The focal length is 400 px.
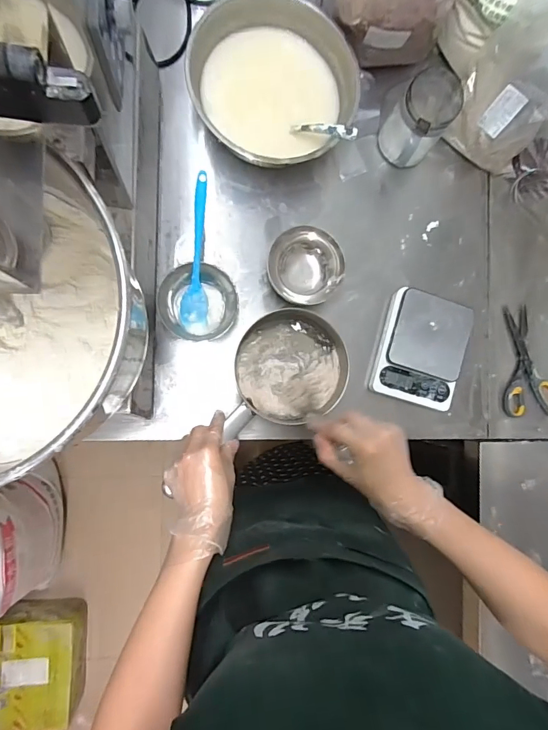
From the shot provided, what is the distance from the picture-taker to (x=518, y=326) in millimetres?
689

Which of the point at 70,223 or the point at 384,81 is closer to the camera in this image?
the point at 70,223

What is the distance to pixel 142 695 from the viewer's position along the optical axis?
343mm

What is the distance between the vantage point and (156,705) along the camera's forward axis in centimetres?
34.4

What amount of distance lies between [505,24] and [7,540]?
4.289ft

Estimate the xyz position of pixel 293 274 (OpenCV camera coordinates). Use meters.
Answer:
(0.031, -0.141, 0.637)

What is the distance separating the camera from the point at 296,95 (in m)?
0.600

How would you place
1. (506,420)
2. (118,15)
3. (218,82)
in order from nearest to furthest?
1. (118,15)
2. (218,82)
3. (506,420)

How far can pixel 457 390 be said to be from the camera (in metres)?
0.647

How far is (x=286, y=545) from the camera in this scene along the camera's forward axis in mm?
508

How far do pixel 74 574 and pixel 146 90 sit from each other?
1.338 m

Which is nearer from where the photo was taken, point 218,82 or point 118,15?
point 118,15

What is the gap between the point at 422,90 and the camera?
0.586 meters

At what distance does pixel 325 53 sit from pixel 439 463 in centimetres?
74.3

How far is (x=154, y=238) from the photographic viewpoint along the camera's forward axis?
58.8 centimetres

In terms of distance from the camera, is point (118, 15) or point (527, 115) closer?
point (118, 15)

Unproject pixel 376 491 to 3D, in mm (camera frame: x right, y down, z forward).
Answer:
(111, 139, 426)

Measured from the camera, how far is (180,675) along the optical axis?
36.8 centimetres

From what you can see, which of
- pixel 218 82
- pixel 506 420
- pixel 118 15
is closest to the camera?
pixel 118 15

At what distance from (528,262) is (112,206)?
665 millimetres

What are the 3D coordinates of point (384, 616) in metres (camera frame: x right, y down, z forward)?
(0.091, 0.208, 0.318)

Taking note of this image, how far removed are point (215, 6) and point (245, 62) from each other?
0.232 ft

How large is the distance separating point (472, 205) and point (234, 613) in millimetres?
711
